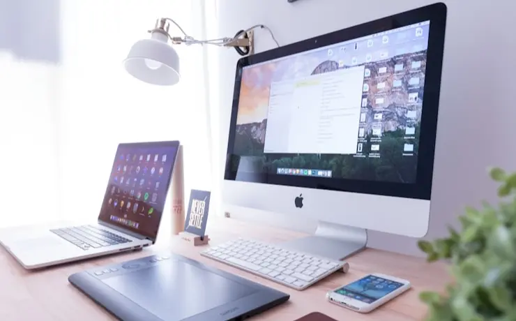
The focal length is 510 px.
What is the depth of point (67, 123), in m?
1.337
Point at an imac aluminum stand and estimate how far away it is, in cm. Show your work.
Pixel: (332, 241)
Edges: (282, 244), (367, 239)
Span in the image = sqrt((367 - 282)^2 + (244 - 239)^2) = 85 px
True span ≈ 16.9 cm
Distance from the camera = focal length * true span / span in the image = 510 * 16.9 / 85 = 101.4 cm
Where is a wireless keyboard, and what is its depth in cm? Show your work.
Pixel: (275, 262)
Edges: (201, 252), (346, 271)
Span in the image = sqrt((346 - 201)^2 + (271 - 252)^2) = 146 px
True span ≈ 25.1 cm
Distance from the camera = focal length * true span / span in the image = 510 * 25.1 / 146 = 87.7 cm
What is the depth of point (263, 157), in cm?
109.7
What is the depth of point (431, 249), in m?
0.425
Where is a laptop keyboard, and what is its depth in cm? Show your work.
Pixel: (89, 236)
Edges: (50, 231), (132, 241)
Span in the image = sqrt((132 - 50)^2 + (241 - 231)^2) = 83 px
True span ≈ 17.1 cm
Distance from the camera = focal length * true span / span in the image = 510 * 17.1 / 83 = 105.1 cm
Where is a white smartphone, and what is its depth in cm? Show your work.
Pixel: (368, 292)
Edges: (328, 300), (409, 283)
Span in the image = sqrt((409 - 328)^2 + (300 - 283)^2) = 83 px
True span ≈ 12.3 cm
Distance from the camera = focal length * true span / span in the image = 510 * 12.3 / 83 = 75.6 cm
